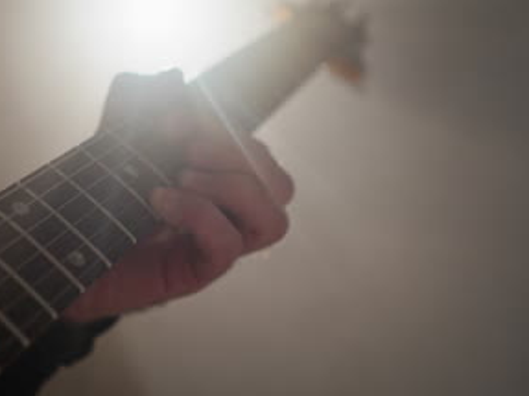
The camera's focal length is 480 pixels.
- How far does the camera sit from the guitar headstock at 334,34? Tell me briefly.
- 0.360 metres from the camera.
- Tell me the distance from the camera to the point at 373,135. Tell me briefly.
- Close to 0.357 metres.
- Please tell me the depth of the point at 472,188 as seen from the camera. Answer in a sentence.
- That's 0.354 metres.
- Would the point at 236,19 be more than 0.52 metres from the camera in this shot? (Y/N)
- N
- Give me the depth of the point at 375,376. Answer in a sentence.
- The depth is 0.336 metres.
